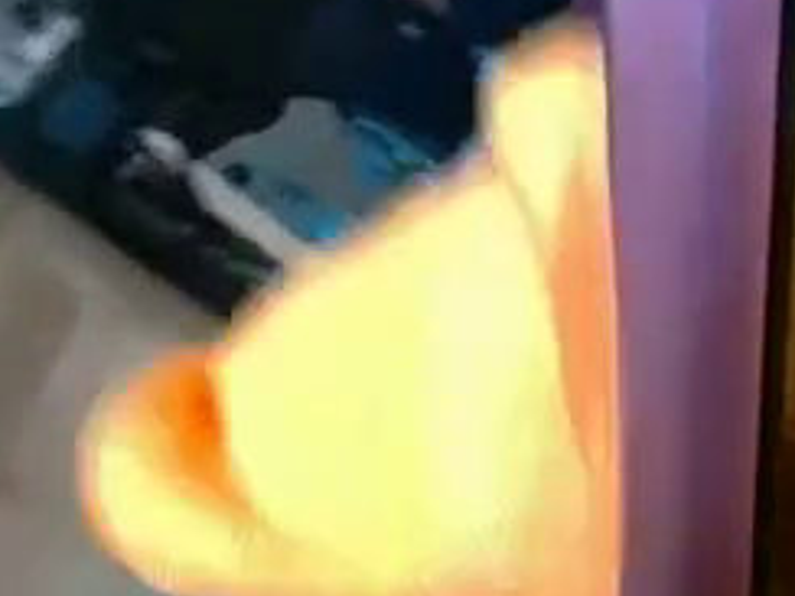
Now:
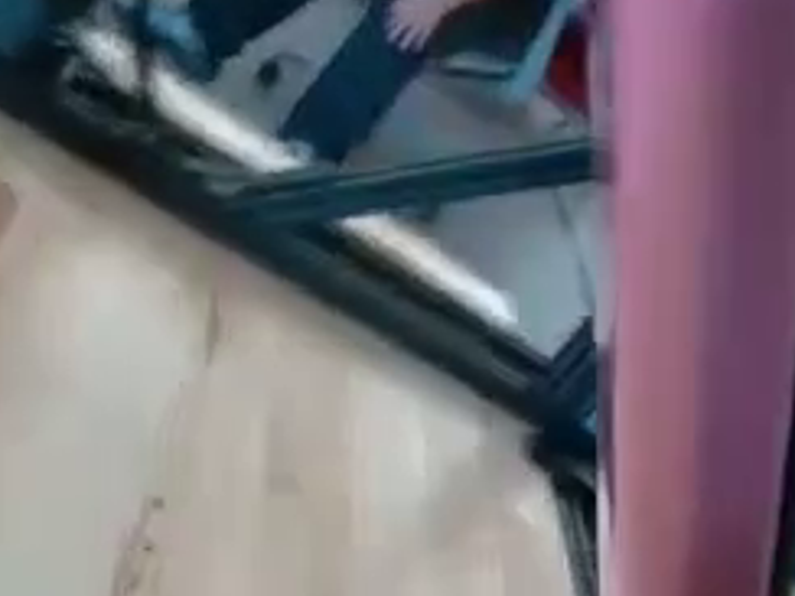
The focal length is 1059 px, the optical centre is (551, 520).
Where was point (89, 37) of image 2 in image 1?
[151, 137]
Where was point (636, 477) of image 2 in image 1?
moved
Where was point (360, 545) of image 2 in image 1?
out of view
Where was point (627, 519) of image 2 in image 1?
moved
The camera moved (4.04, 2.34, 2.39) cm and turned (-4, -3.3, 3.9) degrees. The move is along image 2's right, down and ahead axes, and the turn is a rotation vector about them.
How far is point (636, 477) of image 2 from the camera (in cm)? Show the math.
Same point in image 1: it moved, so can't triangulate
Depth ≈ 6.9 cm
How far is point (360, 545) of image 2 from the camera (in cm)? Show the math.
Same point in image 1: out of view, so can't triangulate
Depth ≈ 48.1 cm
